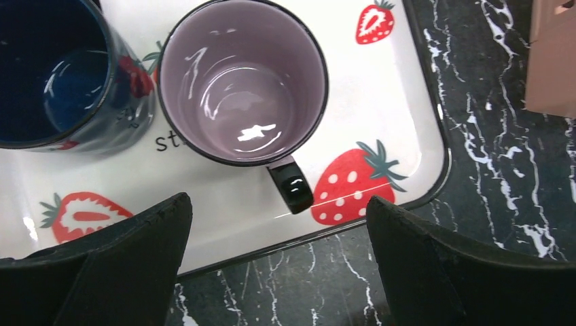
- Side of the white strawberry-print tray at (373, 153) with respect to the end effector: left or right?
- The white strawberry-print tray at (373, 153)? right.
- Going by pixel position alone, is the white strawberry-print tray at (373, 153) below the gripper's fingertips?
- No.
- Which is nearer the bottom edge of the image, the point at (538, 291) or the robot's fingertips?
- The point at (538, 291) is nearer the bottom of the image than the robot's fingertips.
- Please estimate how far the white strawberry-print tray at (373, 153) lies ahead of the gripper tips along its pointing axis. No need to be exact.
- Close to 85 millimetres.
